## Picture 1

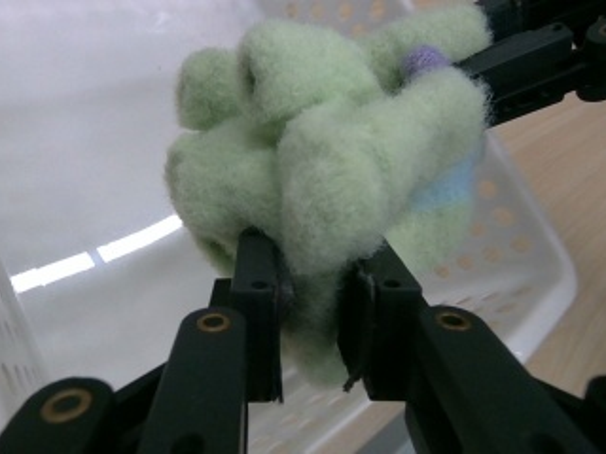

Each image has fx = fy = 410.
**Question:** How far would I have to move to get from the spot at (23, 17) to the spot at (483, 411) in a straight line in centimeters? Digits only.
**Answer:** 24.7

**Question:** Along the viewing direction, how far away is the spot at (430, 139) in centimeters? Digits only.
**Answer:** 9.8

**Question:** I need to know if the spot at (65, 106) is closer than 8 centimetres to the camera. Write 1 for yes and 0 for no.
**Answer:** 0

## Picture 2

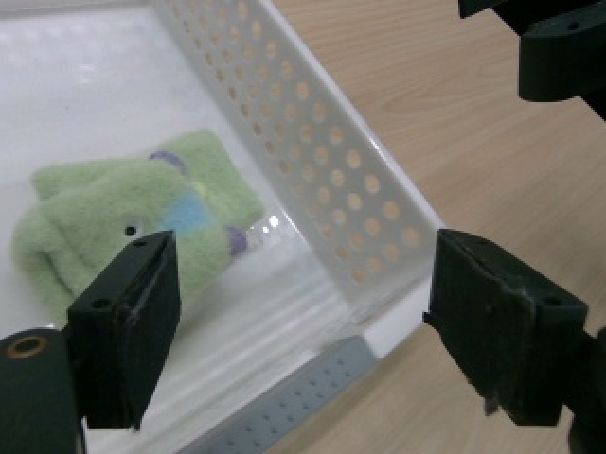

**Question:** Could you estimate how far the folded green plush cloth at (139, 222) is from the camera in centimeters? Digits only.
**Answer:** 16.4

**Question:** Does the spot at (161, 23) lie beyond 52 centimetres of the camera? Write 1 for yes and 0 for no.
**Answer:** 0

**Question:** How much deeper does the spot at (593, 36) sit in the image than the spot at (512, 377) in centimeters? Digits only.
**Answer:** 4.8

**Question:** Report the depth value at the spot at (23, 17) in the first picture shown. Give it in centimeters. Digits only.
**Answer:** 19.2

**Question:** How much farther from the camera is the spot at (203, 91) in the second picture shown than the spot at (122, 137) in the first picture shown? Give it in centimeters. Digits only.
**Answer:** 7.9

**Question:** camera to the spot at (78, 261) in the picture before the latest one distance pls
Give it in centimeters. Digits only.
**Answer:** 16.8

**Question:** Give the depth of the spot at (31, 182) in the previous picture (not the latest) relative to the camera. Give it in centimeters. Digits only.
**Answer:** 17.0

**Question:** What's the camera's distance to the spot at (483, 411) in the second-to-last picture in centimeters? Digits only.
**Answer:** 4.9

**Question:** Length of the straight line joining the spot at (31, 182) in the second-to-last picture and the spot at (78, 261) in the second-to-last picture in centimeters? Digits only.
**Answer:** 4.1

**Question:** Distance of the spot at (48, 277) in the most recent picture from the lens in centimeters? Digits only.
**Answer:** 14.3

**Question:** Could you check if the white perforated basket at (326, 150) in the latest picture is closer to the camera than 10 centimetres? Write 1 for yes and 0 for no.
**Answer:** 0

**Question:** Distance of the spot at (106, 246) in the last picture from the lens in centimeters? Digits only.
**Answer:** 15.4

